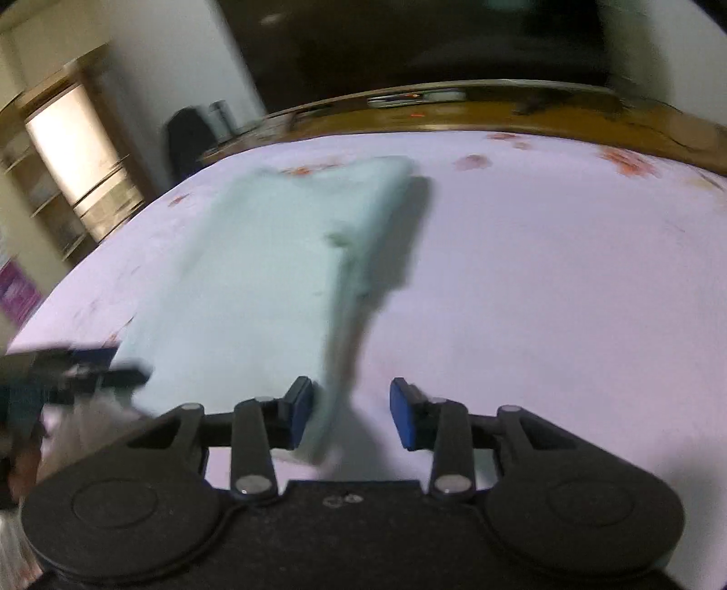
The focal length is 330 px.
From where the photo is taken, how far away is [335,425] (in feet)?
0.484

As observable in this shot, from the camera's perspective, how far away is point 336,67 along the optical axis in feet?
2.615

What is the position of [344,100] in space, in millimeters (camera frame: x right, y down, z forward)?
(-33, -636, 885)

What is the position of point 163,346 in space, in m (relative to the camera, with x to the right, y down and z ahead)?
(-0.129, 0.026, 0.199)

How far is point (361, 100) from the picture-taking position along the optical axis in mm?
875

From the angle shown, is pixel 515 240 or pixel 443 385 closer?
pixel 443 385

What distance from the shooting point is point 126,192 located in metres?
2.265

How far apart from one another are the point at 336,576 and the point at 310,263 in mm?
171

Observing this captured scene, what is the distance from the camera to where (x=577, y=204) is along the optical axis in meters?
0.205

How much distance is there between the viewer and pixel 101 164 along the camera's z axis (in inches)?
79.25

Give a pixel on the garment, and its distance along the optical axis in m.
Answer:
[254,282], 0.203 m

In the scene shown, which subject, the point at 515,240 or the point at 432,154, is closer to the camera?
the point at 515,240

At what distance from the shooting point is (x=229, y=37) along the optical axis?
0.842 m

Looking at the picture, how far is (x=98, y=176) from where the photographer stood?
2.026m

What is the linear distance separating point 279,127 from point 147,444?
125.8 cm

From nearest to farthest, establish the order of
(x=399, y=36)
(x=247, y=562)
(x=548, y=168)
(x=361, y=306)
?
(x=247, y=562) < (x=361, y=306) < (x=548, y=168) < (x=399, y=36)

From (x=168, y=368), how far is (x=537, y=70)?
0.845 m

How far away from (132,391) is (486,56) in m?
0.871
